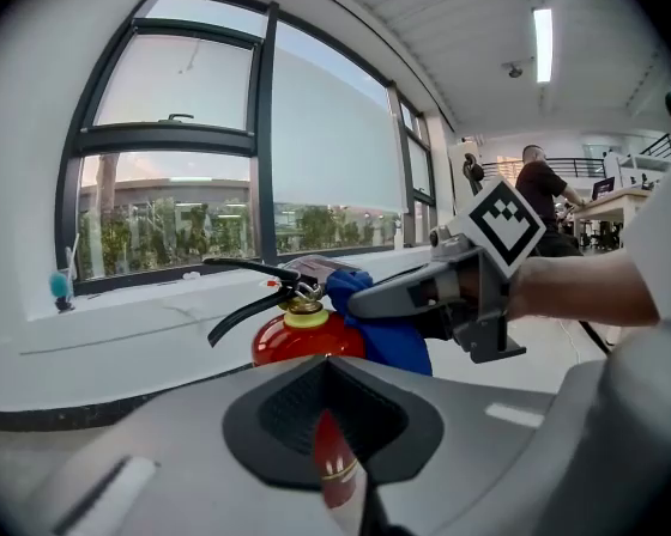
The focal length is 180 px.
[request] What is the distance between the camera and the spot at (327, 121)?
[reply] 43.7 inches
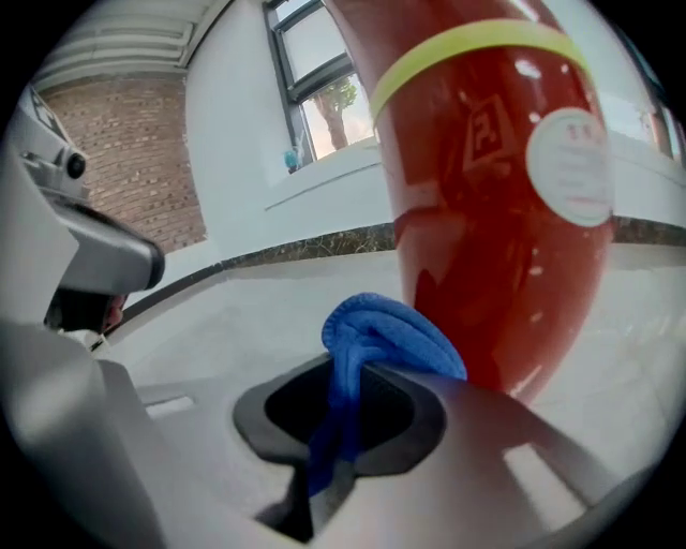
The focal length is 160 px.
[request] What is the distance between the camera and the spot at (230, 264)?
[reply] 46.5 inches
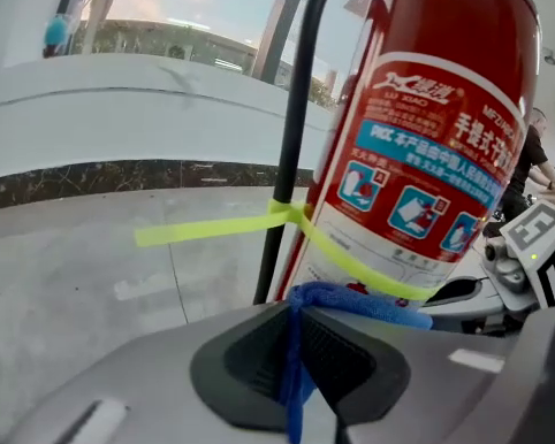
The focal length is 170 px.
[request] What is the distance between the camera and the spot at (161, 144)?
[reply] 17.2 inches
